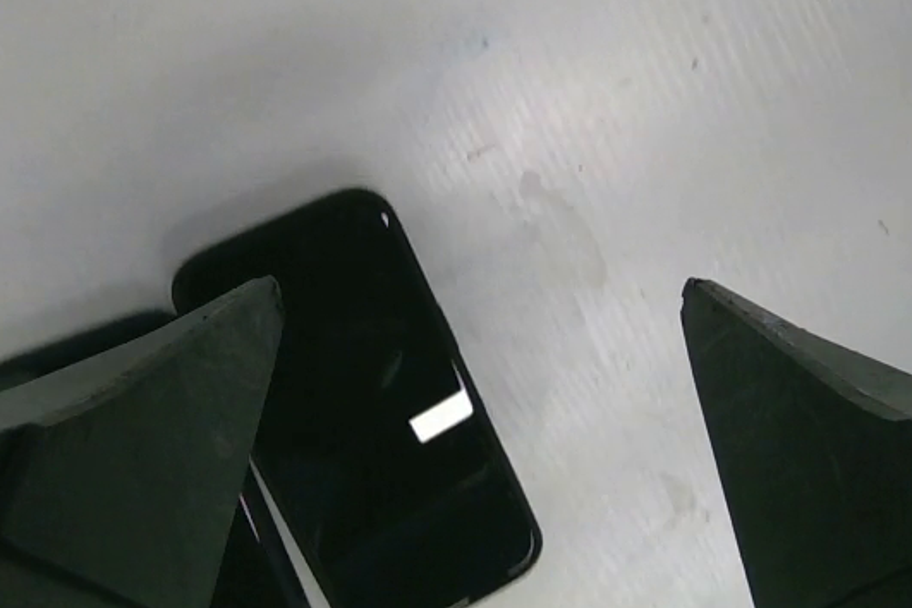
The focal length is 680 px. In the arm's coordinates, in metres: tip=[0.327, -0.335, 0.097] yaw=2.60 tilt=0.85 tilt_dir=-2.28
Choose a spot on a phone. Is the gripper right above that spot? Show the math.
Phone: at (364, 394)
Where the gripper would land: (440, 254)
Error right in the picture ≈ -0.026 m
Error up in the picture ≈ -0.046 m
Picture right, in the arm's axes = (cos(yaw), sin(yaw)) = (cos(2.60), sin(2.60)) = (-0.857, 0.516)
Picture up, in the arm's axes = (-sin(yaw), cos(yaw)) = (-0.516, -0.857)
Move = error right × picture right + error up × picture up = -0.026 × (-0.857, 0.516) + (-0.046) × (-0.516, -0.857) = (0.046, 0.026) m
New position = tip + move = (0.327, -0.335) + (0.046, 0.026) = (0.373, -0.309) m
Distance to move = √(0.046² + 0.026²) = 0.053 m
Lined up (within 0.02 m)? 0.053 ≥ 0.02, so no
